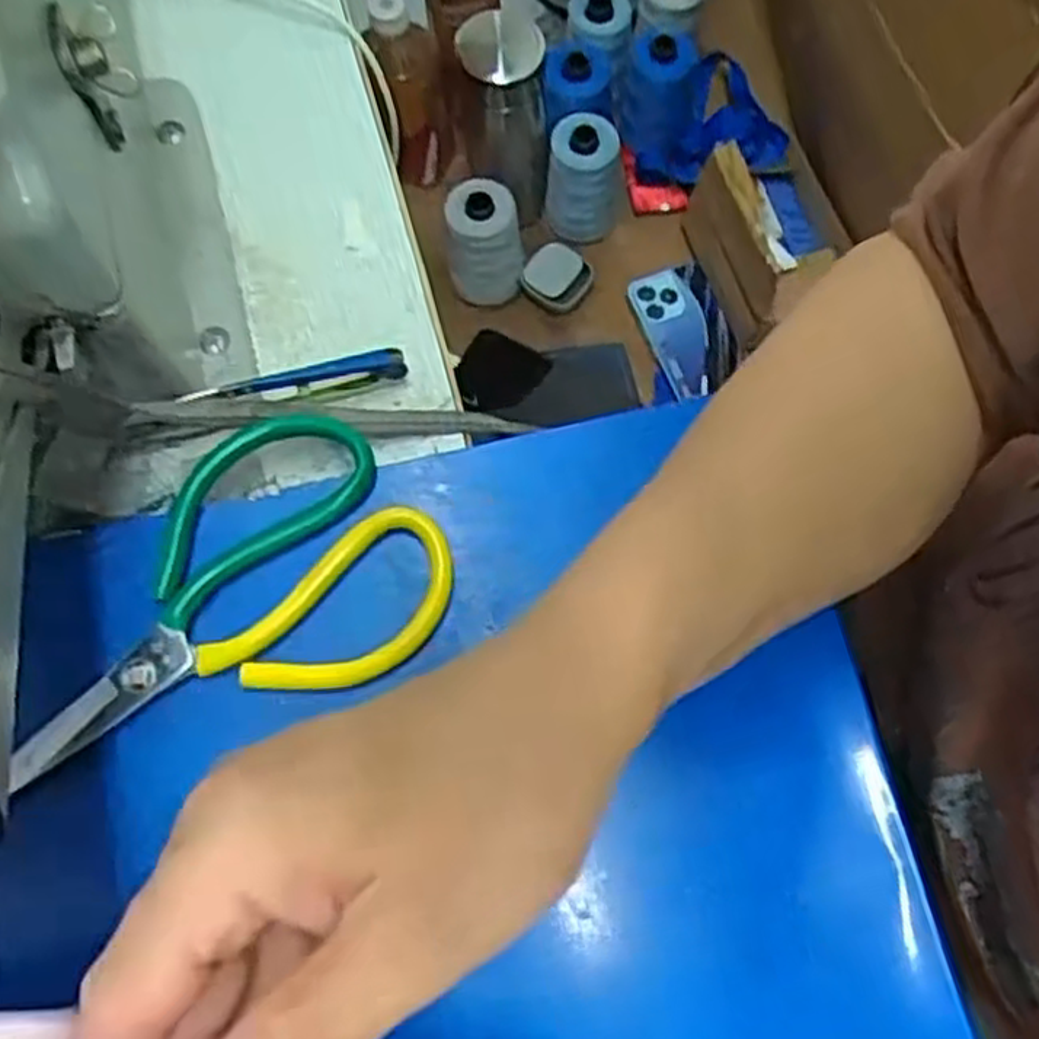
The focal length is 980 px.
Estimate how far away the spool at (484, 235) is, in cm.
84.9
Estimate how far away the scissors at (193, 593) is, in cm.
38.4
